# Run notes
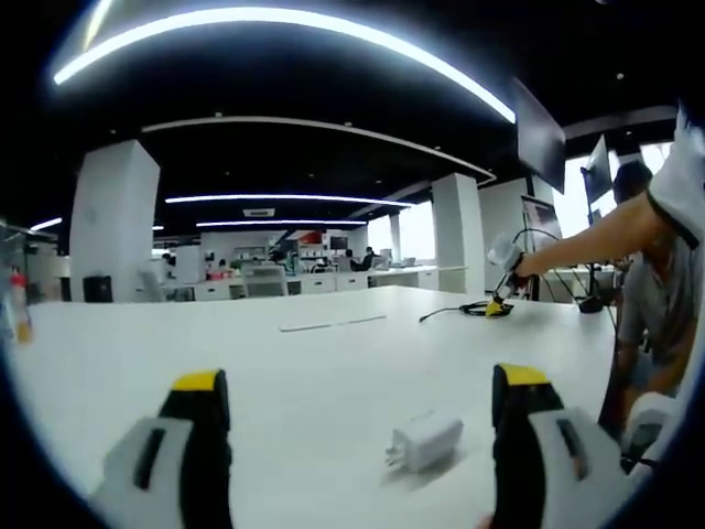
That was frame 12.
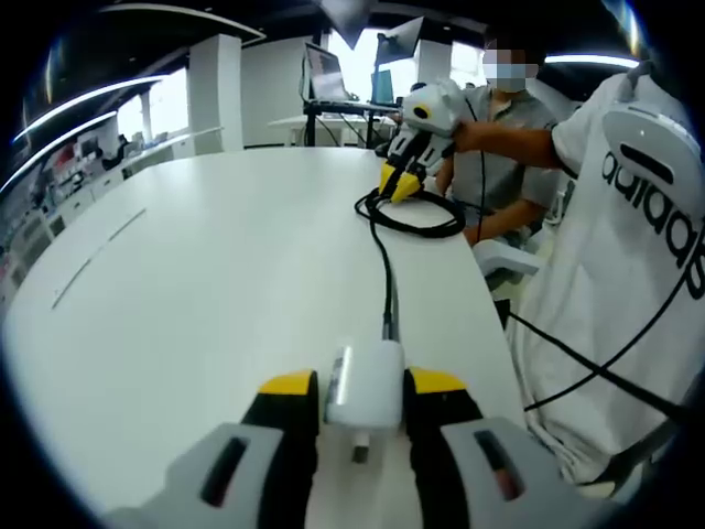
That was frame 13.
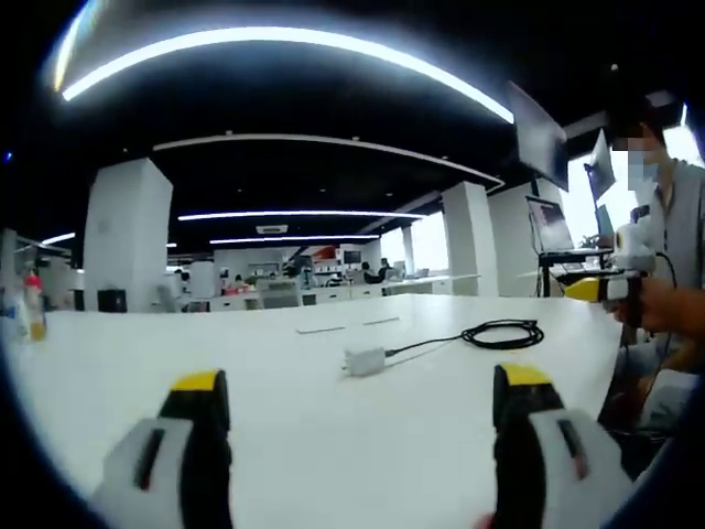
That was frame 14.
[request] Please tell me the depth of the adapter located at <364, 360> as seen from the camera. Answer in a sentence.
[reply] The camera's distance to the adapter located at <364, 360> comes out to 0.28 m.
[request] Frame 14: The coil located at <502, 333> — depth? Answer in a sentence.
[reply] The estimated depth of the coil located at <502, 333> from the camera is 0.36 m.
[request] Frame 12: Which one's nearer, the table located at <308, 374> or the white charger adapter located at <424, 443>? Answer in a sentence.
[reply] Of the table located at <308, 374> and the white charger adapter located at <424, 443>, the lower depth value goes to the white charger adapter.
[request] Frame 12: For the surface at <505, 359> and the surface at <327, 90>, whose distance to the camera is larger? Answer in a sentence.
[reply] Between the surface at <327, 90> and the surface at <505, 359>, the one that lies farther from the camera is the surface at <327, 90>.
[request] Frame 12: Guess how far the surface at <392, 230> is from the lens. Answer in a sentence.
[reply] Looking through the camera, the surface at <392, 230> is about 6.09 m away.
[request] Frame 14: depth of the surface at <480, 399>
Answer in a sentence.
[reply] Judging by eye, the surface at <480, 399> is 0.17 m from the camera.
